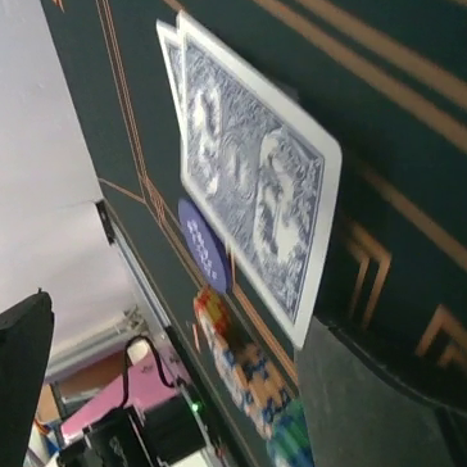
To grasp the card at pixel <261, 164>, the jaws have to slide right.
